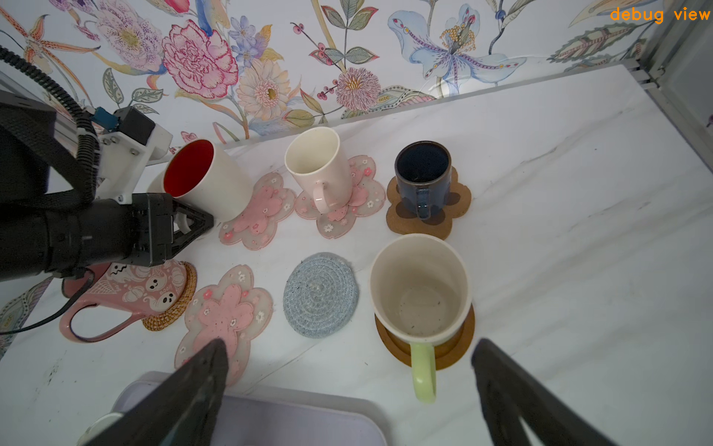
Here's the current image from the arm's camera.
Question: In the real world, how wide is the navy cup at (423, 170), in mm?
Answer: About 60 millimeters across.

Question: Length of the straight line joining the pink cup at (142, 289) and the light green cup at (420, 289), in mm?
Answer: Roughly 382 millimeters in a straight line.

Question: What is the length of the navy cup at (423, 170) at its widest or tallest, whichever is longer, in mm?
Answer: It's about 94 millimeters long.

